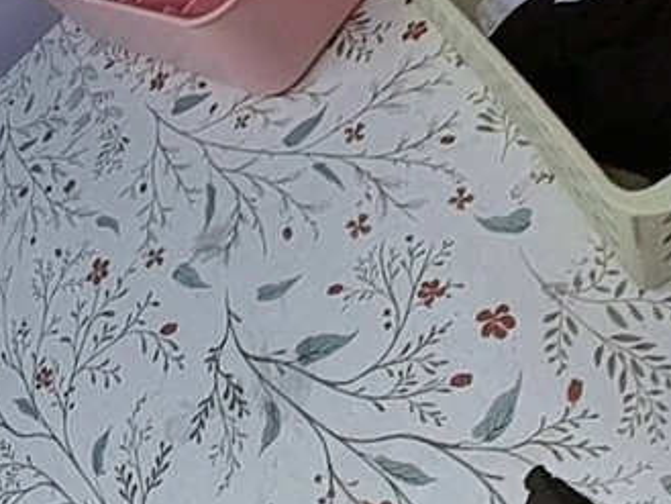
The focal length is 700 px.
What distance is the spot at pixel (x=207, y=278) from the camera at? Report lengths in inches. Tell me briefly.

The spot at pixel (x=207, y=278) is at a depth of 15.1 inches.

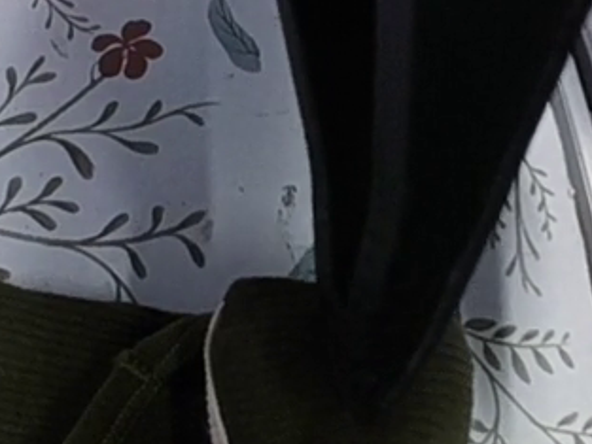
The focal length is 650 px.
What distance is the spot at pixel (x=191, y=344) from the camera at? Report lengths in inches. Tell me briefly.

The spot at pixel (x=191, y=344) is at a depth of 4.6 inches.

